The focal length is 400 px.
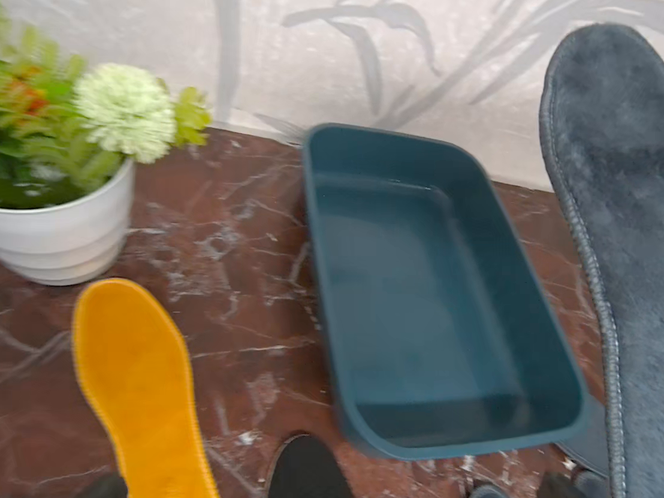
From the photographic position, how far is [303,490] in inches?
12.24

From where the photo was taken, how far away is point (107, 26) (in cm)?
45.7

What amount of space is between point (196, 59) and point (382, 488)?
480 mm

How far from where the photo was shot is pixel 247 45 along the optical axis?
0.490 meters

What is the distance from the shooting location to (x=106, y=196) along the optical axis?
290 mm

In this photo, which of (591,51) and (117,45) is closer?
(591,51)

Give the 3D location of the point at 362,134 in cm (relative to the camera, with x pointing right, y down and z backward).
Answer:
(3.7, -12.7, -49.0)

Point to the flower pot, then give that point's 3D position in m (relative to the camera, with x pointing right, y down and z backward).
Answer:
(36, 235), at (-0.202, -0.008, -0.278)

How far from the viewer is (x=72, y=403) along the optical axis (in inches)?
11.96

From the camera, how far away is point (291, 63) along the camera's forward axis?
51.2 centimetres

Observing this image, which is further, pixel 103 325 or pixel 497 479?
pixel 497 479

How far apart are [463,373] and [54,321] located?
1.259 ft

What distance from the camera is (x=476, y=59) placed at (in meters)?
0.534

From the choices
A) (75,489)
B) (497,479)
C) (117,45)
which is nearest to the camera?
(75,489)

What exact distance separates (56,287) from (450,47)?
19.78 inches

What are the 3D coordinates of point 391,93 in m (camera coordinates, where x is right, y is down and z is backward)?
(0.081, -0.197, -0.557)

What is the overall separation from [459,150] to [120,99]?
1.315ft

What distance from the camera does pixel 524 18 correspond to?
50.2 centimetres
